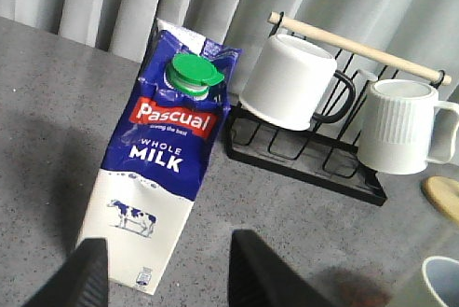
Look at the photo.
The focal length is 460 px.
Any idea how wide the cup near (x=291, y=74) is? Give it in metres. Roughly 0.126m
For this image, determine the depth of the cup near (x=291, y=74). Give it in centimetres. Roughly 52.1cm
